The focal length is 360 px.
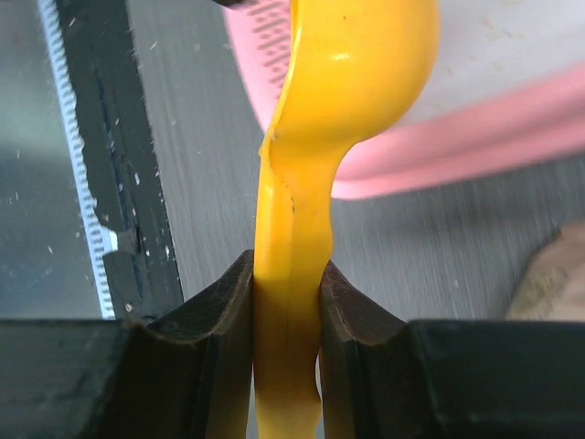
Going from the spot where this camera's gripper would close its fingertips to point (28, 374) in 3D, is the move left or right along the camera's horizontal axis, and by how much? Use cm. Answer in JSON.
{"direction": "left", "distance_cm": 2.1}

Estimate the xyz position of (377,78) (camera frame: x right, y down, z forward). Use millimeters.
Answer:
(20, -34, 86)

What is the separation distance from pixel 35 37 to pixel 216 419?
0.564 m

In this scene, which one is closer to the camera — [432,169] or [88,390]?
[88,390]

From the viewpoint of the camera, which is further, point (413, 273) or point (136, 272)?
point (136, 272)

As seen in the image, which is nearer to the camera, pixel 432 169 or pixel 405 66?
pixel 405 66

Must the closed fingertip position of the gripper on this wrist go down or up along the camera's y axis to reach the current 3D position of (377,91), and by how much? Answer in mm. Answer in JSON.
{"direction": "up", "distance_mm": 49}

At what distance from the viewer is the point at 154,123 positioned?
0.406 meters

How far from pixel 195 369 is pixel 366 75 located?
0.073 m

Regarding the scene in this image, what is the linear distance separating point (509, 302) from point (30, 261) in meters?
0.583

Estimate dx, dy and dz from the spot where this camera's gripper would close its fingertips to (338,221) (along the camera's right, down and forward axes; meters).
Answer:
(0.046, -0.015, 0.196)

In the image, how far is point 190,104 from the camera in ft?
1.272

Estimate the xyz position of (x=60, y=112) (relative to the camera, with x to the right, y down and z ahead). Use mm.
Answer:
(-296, -135, 449)

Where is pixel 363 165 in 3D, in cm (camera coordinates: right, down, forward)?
(4.5, -3.5, 23.3)

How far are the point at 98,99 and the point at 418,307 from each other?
42.8 cm

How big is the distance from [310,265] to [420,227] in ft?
0.784

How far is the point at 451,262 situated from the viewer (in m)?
0.315

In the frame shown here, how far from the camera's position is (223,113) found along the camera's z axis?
376mm

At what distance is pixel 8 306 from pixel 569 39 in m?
0.727

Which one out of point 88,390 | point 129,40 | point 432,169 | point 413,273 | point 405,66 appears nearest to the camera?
point 88,390

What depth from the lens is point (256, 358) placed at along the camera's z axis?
0.375ft

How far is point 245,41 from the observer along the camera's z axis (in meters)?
0.263

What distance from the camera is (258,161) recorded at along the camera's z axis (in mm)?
367

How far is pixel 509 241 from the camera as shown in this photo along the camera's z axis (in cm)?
29.9

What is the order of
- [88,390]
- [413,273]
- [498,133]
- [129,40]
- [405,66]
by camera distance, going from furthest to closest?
1. [129,40]
2. [413,273]
3. [498,133]
4. [405,66]
5. [88,390]

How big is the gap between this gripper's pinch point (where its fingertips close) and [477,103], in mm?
136

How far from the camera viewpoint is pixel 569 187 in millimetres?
282
